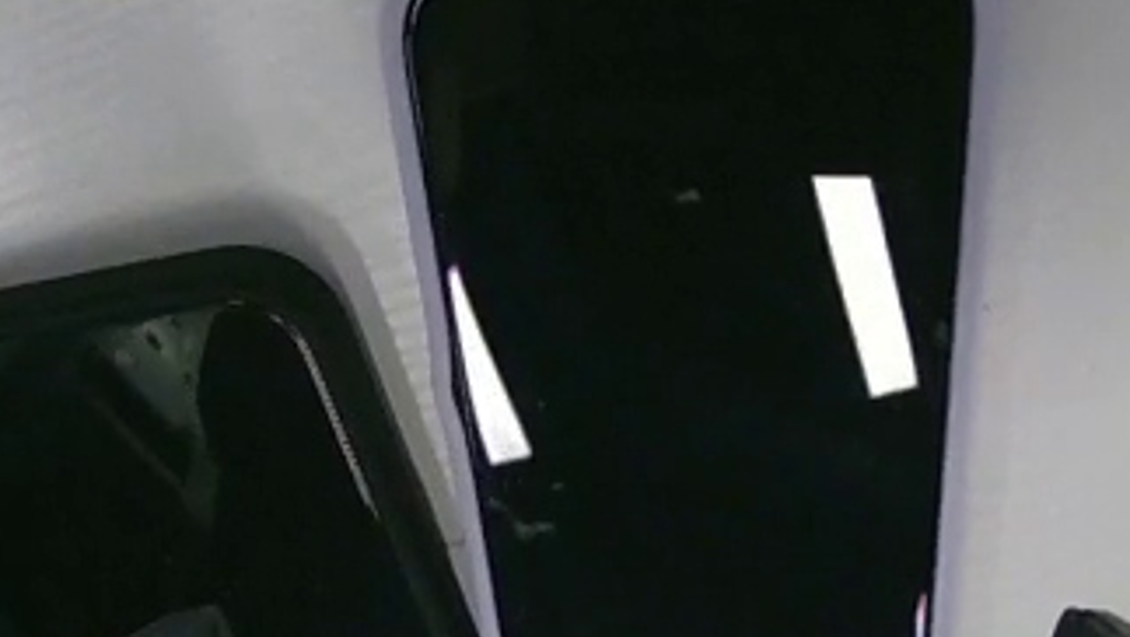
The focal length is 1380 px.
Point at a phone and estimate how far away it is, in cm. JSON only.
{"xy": [690, 148], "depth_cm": 17.2}
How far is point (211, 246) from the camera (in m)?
0.192
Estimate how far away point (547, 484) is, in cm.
20.4
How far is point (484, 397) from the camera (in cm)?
19.5
